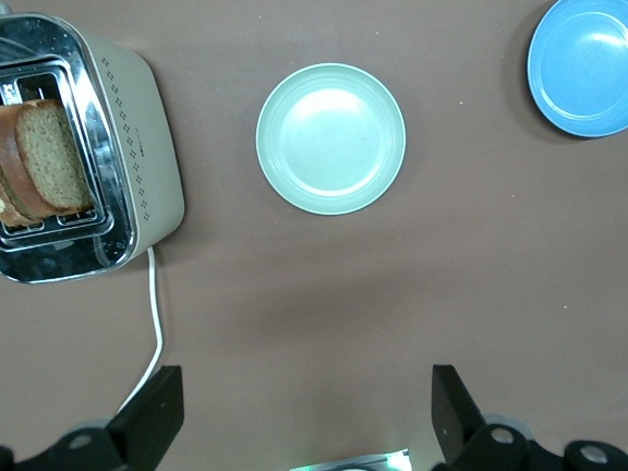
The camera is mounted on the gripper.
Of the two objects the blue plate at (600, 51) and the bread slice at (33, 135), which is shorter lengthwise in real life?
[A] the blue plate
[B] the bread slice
B
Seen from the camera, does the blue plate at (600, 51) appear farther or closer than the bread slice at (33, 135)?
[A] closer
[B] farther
B
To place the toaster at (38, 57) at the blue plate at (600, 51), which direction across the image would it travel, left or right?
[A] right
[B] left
A
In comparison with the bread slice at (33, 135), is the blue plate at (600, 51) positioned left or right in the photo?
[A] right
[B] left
A
